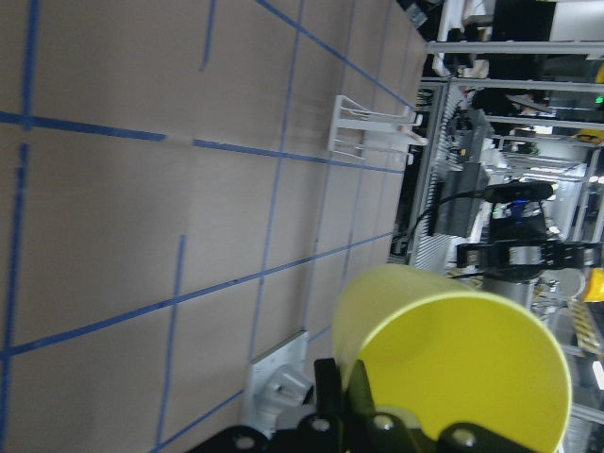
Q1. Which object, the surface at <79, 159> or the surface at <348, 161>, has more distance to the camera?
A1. The surface at <348, 161>

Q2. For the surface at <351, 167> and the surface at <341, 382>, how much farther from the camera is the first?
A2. 107.4 cm

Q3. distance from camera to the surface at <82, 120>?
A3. 47.8 cm

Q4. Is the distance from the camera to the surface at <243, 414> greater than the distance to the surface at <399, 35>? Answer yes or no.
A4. No

